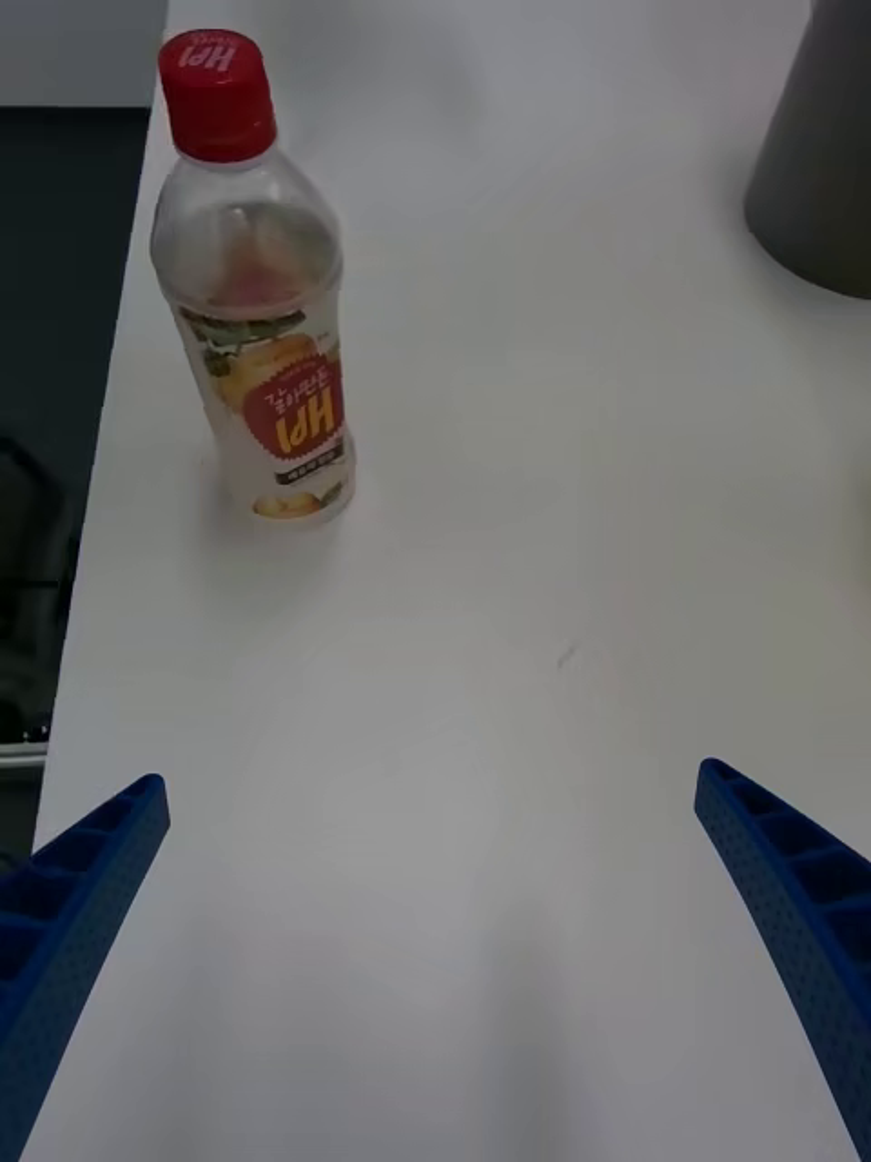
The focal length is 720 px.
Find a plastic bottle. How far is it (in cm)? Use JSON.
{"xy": [256, 300], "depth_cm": 24.1}
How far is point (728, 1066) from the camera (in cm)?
27.6
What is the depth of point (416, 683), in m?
0.337
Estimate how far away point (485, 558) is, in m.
0.371
